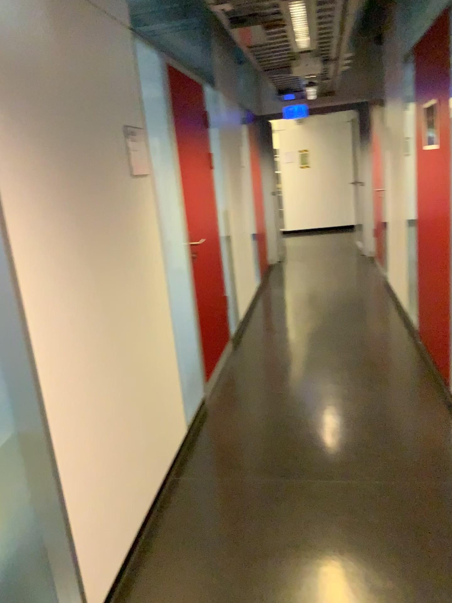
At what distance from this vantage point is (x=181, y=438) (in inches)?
112

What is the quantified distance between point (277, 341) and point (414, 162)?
5.91 feet

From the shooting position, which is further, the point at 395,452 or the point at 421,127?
the point at 421,127

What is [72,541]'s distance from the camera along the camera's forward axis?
1600 millimetres

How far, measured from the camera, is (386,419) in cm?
285

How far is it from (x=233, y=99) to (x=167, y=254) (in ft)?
8.64

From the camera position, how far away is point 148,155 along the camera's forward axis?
8.32 feet

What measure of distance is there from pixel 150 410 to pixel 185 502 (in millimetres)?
448

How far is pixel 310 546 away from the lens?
6.48 ft

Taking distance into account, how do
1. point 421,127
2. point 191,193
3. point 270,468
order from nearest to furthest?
point 270,468 → point 421,127 → point 191,193

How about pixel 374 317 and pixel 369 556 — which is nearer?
pixel 369 556

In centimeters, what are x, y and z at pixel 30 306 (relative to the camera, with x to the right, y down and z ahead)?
(-56, 3, 145)

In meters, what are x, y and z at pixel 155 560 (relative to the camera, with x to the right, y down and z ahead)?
(-0.28, 1.05, 1.99)

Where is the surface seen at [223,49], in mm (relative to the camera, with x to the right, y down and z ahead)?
(-12, -2214, 4539)

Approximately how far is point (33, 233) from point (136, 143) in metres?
1.06

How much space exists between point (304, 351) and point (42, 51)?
2.97 meters

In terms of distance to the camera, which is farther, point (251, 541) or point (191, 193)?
point (191, 193)

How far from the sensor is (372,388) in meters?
3.24

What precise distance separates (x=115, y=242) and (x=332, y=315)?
10.2 ft

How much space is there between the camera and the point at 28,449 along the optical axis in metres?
1.52

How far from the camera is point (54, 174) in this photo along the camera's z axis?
1.62 meters

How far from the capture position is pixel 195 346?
10.7 ft

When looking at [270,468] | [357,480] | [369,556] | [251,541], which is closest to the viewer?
[369,556]
